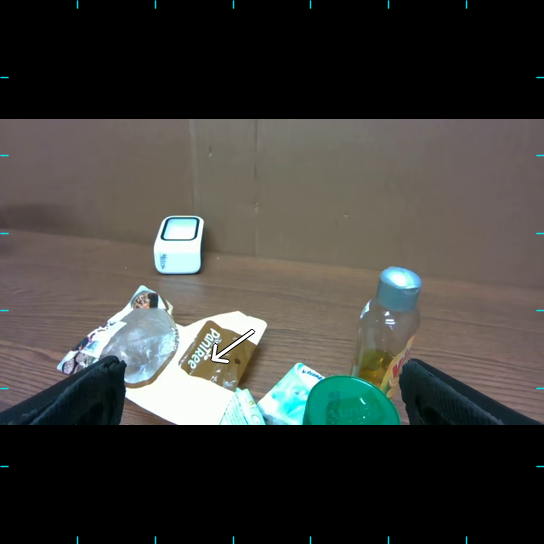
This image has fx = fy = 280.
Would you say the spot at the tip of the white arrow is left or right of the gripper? left
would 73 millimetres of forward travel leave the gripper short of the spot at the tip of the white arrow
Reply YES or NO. YES.
